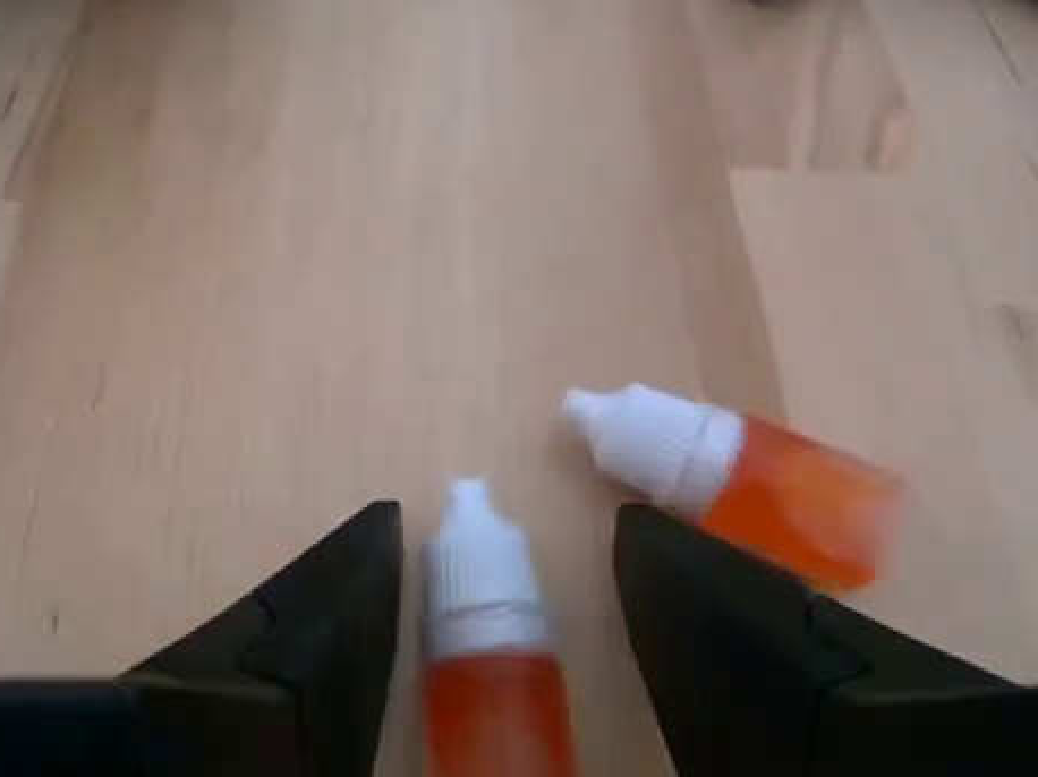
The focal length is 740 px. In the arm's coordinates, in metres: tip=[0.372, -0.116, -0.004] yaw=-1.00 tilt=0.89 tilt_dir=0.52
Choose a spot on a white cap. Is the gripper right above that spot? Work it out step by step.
White cap: at (662, 438)
Where the gripper would land: (513, 542)
Error right in the picture ≈ 0.022 m
Error up in the picture ≈ 0.013 m
Picture right, in the arm's axes = (cos(yaw), sin(yaw)) = (cos(-1.00), sin(-1.00)) = (0.540, -0.841)
Picture up, in the arm's axes = (-sin(yaw), cos(yaw)) = (0.841, 0.540)
Move = error right × picture right + error up × picture up = 0.022 × (0.540, -0.841) + 0.013 × (0.841, 0.540) = (0.023, -0.011) m
Goal = tip + move = (0.372, -0.116) + (0.023, -0.011) = (0.395, -0.127) m
Distance to move = √(0.023² + (-0.011)²) = 0.025 m
Lined up (within 0.02 m)? 0.025 ≥ 0.02, so no
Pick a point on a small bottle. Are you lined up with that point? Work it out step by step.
Small bottle: at (497, 721)
Where the gripper would land: (513, 542)
Error right in the picture ≈ -0.004 m
Error up in the picture ≈ -0.025 m
Picture right, in the arm's axes = (cos(yaw), sin(yaw)) = (cos(-1.00), sin(-1.00)) = (0.540, -0.841)
Picture up, in the arm's axes = (-sin(yaw), cos(yaw)) = (0.841, 0.540)
Move = error right × picture right + error up × picture up = -0.004 × (0.540, -0.841) + (-0.025) × (0.841, 0.540) = (-0.023, -0.010) m
Goal = tip + move = (0.372, -0.116) + (-0.023, -0.010) = (0.349, -0.126) m
Distance to move = √((-0.023)² + (-0.010)²) = 0.025 m
Lined up (within 0.02 m)? 0.025 ≥ 0.02, so no
